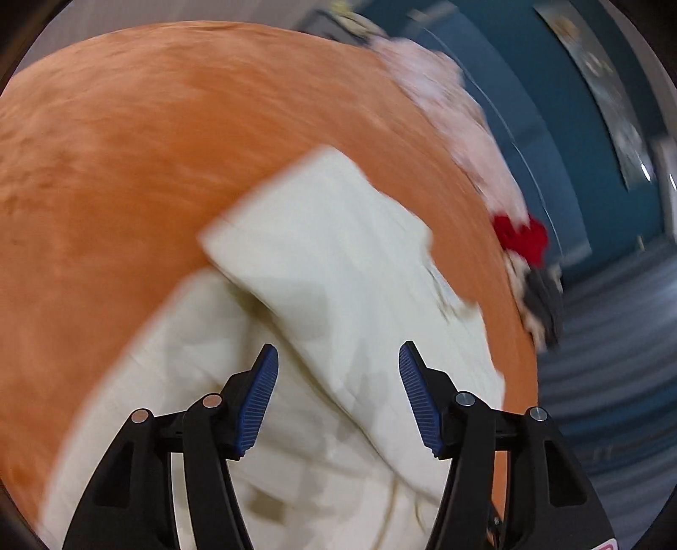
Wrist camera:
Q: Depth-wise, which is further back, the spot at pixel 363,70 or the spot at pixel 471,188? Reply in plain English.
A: Between the spot at pixel 363,70 and the spot at pixel 471,188, the object deeper in the scene is the spot at pixel 471,188.
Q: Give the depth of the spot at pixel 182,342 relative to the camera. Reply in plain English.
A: The camera sees the spot at pixel 182,342 at a depth of 12.9 centimetres.
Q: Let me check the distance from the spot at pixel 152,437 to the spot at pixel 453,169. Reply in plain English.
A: distance from the spot at pixel 152,437 to the spot at pixel 453,169 is roughly 105.9 centimetres
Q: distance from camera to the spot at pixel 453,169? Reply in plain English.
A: The distance between the lens and the spot at pixel 453,169 is 86.1 centimetres.
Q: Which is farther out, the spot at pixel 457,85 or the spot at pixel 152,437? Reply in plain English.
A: For the spot at pixel 457,85 versus the spot at pixel 152,437, the deeper object is the spot at pixel 457,85.
